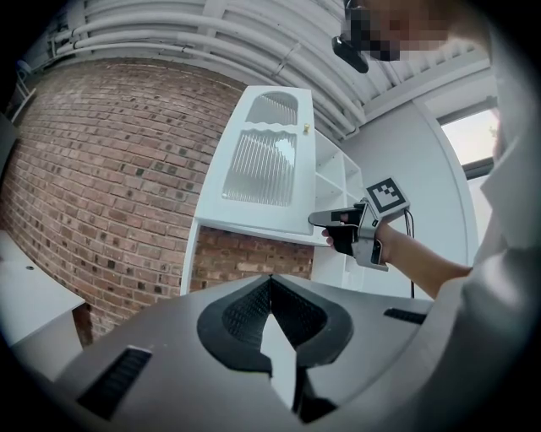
<question>Ranking the spot at pixel column 210, row 138 and the spot at pixel column 168, row 158 by distance from the camera, which comes out farther? Format: JSON</question>
<answer>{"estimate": "spot at pixel column 210, row 138"}</answer>
<question>Guess how far the spot at pixel column 161, row 174 is from the lens. (in meters) Format: JSON</question>
<answer>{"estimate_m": 0.507}</answer>
<question>I want to know how far the spot at pixel column 297, row 256 is from the camera. (in meters) Format: JSON</question>
<answer>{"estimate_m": 0.846}</answer>
<question>Compared with the spot at pixel column 300, row 249, is the spot at pixel column 361, row 165 closer to the camera? Format: JSON</question>
<answer>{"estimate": false}</answer>
<question>is the camera less than 2 meters away from the spot at pixel column 292, row 252
Format: JSON</question>
<answer>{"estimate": true}</answer>
